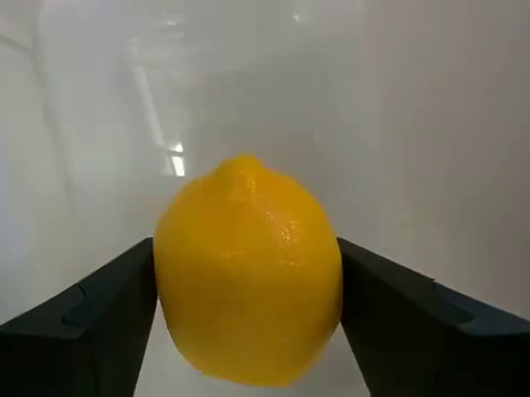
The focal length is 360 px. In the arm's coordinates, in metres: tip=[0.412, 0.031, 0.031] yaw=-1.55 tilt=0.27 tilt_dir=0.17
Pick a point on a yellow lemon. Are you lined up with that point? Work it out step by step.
Yellow lemon: pixel (246, 275)
Where the gripper would land: (253, 260)
Offset right in the picture ≈ -0.003 m
Offset up in the picture ≈ 0.006 m (measured parallel to the ground, though from here the point appears below the landing spot)
Picture right, in the arm's axes = (cos(yaw), sin(yaw)) = (cos(-1.55), sin(-1.55)) = (0.021, -1.000)
Picture up, in the arm's axes = (-sin(yaw), cos(yaw)) = (1.000, 0.021)
Move = offset right * picture right + offset up * picture up = -0.003 * (0.021, -1.000) + 0.006 * (1.000, 0.021) = (0.006, 0.003) m
New position = tip + move = (0.412, 0.031) + (0.006, 0.003) = (0.418, 0.034) m
Length of the move = sqrt(0.006^2 + 0.003^2) = 0.007 m
Lined up (within 0.02 m)? 0.007 < 0.02, so yes
